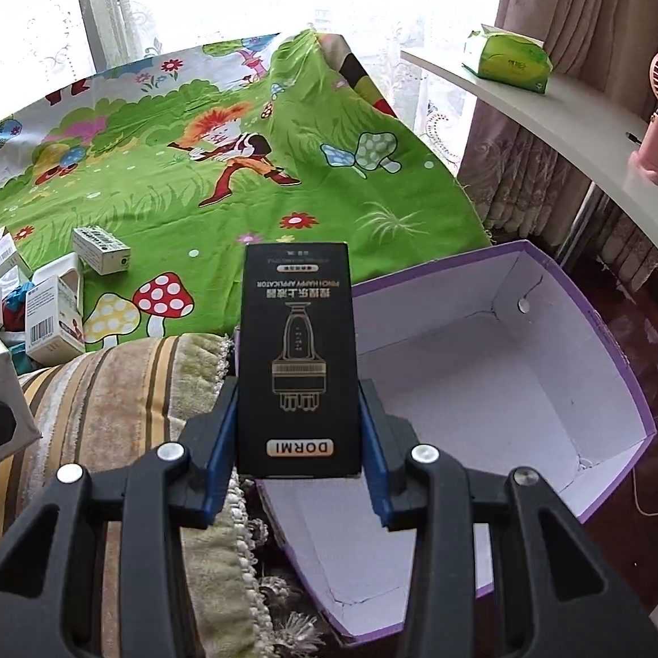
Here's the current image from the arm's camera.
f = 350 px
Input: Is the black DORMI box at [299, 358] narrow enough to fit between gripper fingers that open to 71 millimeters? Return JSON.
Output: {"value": true}
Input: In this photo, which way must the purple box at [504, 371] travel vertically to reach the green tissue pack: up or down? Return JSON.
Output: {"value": "up"}
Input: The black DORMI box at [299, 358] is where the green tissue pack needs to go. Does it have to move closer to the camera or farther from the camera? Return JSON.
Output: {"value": "closer"}
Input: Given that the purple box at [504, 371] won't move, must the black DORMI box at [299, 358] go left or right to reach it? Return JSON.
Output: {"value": "right"}
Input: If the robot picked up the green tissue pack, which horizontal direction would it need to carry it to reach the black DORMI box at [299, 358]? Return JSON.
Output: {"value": "left"}
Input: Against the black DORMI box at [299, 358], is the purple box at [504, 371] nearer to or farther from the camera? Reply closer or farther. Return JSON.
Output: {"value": "farther"}
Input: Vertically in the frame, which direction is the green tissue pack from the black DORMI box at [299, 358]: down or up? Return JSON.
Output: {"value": "up"}
